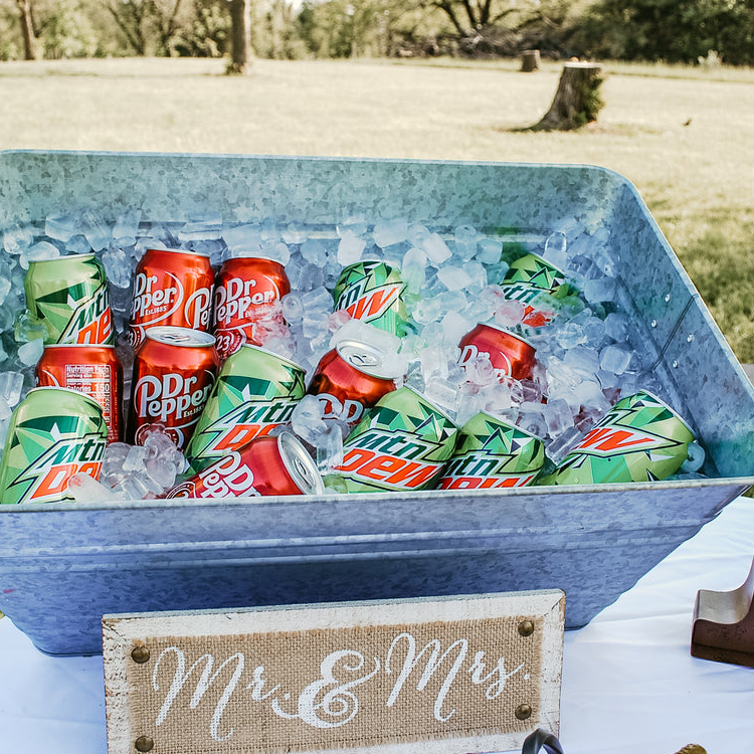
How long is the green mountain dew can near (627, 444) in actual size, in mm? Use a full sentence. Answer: Measured end to end, the green mountain dew can near (627, 444) is approximately 115 mm.
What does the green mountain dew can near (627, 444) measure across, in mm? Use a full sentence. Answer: In reality, the green mountain dew can near (627, 444) is 59 mm wide.
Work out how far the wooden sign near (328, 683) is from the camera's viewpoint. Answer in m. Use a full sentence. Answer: The wooden sign near (328, 683) is at a depth of 0.733 m.
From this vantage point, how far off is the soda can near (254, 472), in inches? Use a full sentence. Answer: In camera coordinates, the soda can near (254, 472) has a depth of 30.9 in.
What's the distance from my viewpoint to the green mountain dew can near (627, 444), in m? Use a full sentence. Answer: The green mountain dew can near (627, 444) is at a depth of 0.808 m.
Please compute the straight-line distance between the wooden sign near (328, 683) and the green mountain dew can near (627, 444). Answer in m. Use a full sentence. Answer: The direct distance between the wooden sign near (328, 683) and the green mountain dew can near (627, 444) works out to 0.277 m.
